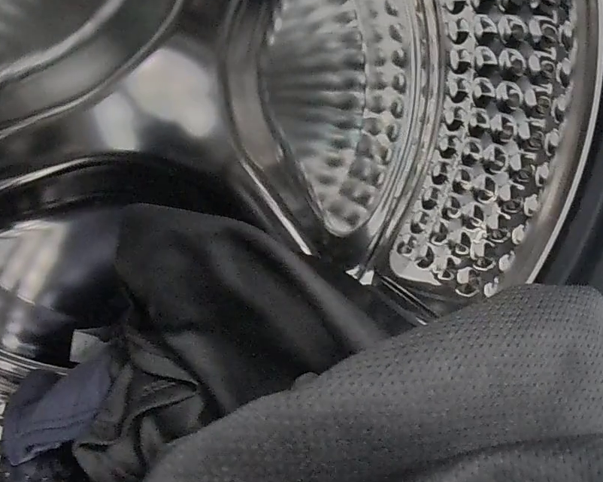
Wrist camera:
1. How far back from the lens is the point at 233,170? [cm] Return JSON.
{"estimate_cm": 29.6}
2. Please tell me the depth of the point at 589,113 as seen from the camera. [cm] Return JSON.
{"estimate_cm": 14.8}
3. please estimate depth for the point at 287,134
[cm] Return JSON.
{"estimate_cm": 31.5}
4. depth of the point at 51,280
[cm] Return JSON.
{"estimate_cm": 28.5}
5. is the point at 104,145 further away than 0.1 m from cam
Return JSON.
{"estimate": true}
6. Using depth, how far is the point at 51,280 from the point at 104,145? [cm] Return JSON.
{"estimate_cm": 11.3}
